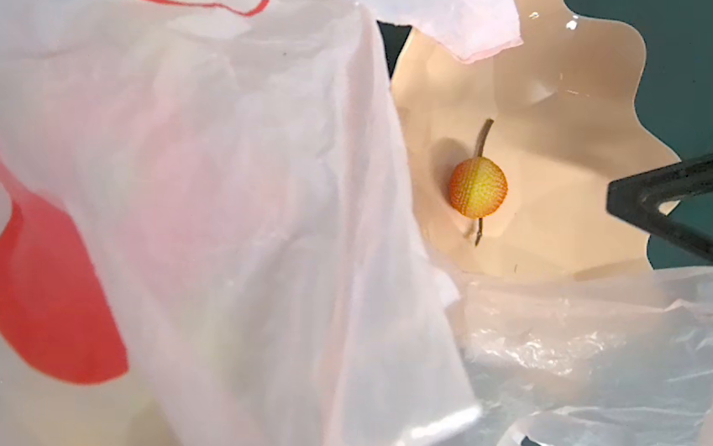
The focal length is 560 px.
Estimate, in the real 3D scene, the distance from the point at <553, 3> to the point at <236, 437>.
roughly 14.7 inches

What's the straight distance from the point at <421, 110> over to the point at <668, 50>?
roughly 12.5 inches

Work out whether the point at <553, 3> or the point at <236, 437> is the more distant one.
the point at <553, 3>

What's the spatial distance between the point at <621, 118> and the point at <697, 165>?
roughly 5.9 inches

How much distance separates the camera from the point at <697, 165>?
roughly 11.0 inches

